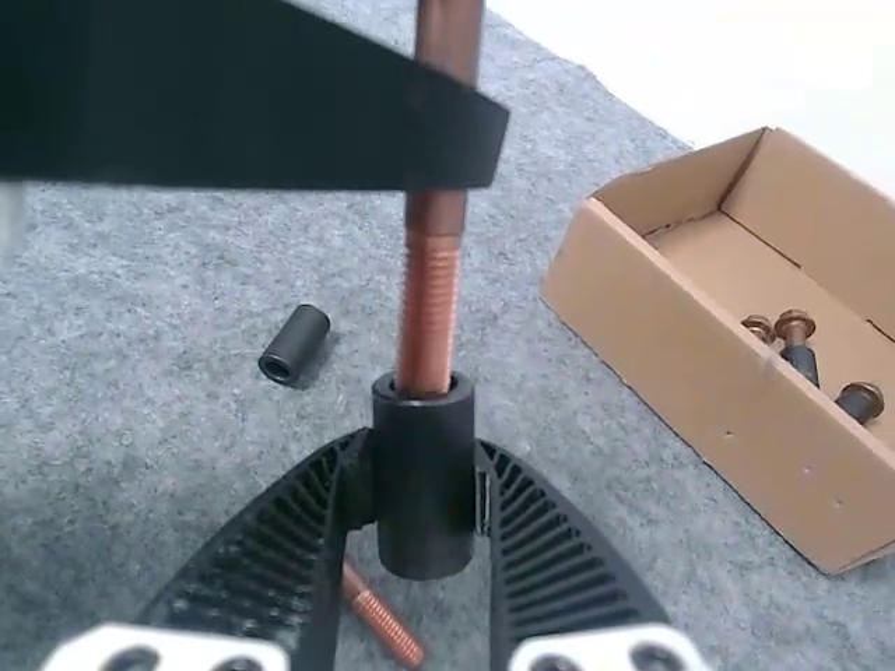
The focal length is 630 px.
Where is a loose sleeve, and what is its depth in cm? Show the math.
Location: (295, 345)
Endpoints: (270, 380), (322, 310)
Apparent size = √((322 - 270)² + (380 - 310)²) = 87 px
Actual size ≈ 3.8 cm
Depth = focal length · actual size / apparent size = 630 · 3.8 / 87 = 27.5 cm
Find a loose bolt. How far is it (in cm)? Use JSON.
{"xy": [381, 612], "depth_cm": 21.6}
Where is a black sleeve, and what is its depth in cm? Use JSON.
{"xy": [421, 524], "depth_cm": 12.2}
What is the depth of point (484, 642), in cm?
22.6
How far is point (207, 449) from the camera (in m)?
0.247
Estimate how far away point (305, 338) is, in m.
0.272
